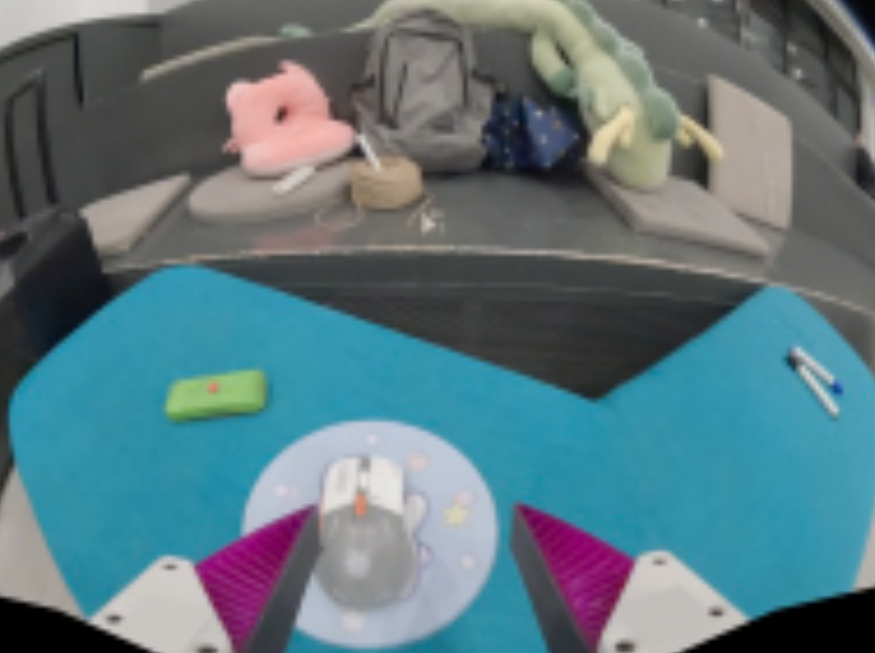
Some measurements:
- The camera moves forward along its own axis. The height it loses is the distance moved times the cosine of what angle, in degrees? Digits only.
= 53
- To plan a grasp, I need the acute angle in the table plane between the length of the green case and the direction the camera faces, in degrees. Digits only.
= 76
